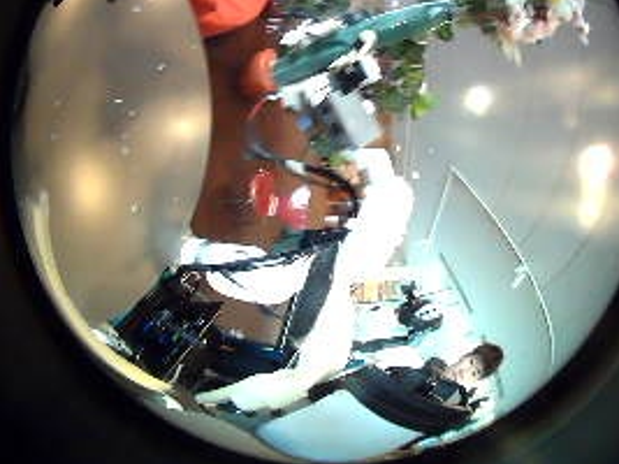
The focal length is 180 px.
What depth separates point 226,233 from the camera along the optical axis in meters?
1.786

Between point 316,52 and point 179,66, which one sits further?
point 179,66

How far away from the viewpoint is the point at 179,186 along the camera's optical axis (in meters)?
0.442

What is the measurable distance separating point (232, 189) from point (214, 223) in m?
0.440

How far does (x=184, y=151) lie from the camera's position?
424mm

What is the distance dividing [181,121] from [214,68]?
142.8 cm

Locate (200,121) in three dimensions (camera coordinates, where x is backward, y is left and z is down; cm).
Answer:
(-44.3, 37.0, -30.5)

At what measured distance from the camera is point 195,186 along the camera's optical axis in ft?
1.644

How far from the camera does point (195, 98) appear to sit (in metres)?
0.390

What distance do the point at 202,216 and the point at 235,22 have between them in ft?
5.385

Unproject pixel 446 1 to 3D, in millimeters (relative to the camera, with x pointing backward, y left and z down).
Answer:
(-32, -153, -223)

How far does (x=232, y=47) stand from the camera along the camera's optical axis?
3.646 feet

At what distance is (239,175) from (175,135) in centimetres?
160.7

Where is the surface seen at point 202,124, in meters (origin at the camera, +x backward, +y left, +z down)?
(-0.455, 0.367, -0.304)

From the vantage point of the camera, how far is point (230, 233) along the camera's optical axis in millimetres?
1859

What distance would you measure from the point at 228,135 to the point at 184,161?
4.680 ft

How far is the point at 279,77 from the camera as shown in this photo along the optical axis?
0.507 ft

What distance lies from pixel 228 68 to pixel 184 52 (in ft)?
5.063

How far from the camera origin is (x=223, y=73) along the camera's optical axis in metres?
1.174
